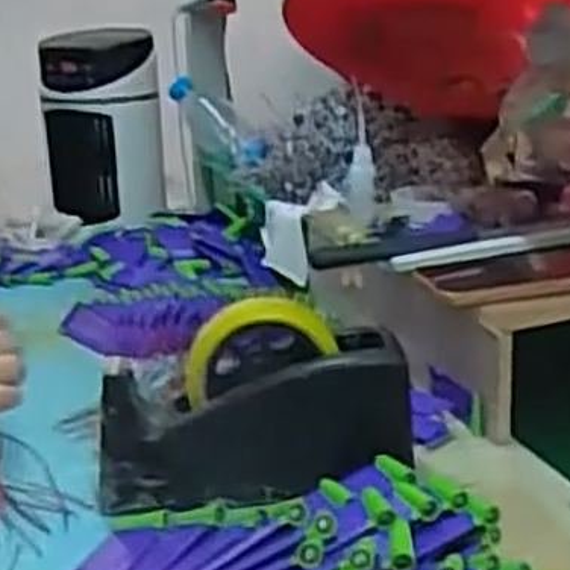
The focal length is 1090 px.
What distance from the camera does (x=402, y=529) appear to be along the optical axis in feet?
1.811

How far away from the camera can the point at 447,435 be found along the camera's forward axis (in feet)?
2.422

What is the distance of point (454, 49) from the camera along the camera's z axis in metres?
1.277

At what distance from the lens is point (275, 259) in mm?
1045

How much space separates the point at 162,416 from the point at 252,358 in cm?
6.2

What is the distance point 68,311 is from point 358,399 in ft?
1.286

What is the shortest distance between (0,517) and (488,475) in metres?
0.294

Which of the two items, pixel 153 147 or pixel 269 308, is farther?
pixel 153 147

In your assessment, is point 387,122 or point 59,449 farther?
point 387,122

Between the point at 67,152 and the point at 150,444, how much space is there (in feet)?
2.019

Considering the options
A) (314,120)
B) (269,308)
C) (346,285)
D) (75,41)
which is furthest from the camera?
(75,41)

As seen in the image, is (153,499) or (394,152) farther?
(394,152)

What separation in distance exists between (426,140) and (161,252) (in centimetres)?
29.4

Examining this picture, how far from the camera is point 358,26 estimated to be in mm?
1269

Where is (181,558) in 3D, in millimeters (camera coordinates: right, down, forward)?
(-52, 140, 573)

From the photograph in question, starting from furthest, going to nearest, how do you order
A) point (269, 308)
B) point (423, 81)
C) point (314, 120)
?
point (423, 81) > point (314, 120) > point (269, 308)

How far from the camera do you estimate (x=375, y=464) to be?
623 millimetres

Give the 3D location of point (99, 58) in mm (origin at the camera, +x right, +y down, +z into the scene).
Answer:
(-194, -238, 1157)

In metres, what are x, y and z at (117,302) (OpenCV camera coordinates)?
(-0.140, 0.014, 0.934)

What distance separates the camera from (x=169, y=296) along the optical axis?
960 mm

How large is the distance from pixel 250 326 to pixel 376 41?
725mm

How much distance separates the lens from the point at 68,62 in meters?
1.151

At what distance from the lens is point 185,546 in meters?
0.591
